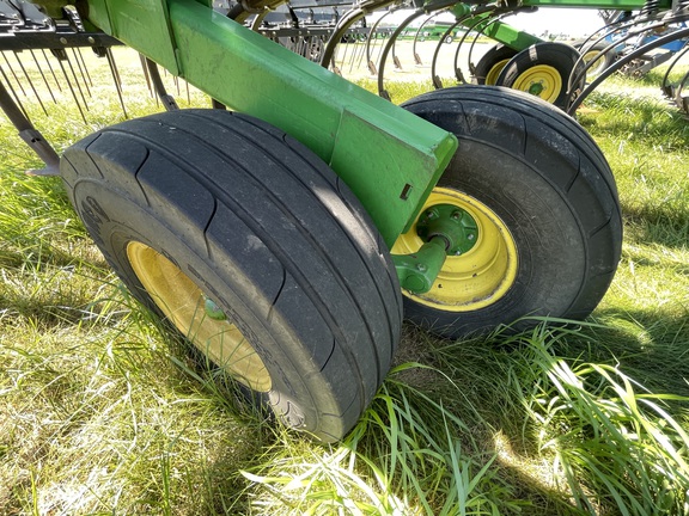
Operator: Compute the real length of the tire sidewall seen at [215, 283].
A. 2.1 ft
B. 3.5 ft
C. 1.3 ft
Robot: A
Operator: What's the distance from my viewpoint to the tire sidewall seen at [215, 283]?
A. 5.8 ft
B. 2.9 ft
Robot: B
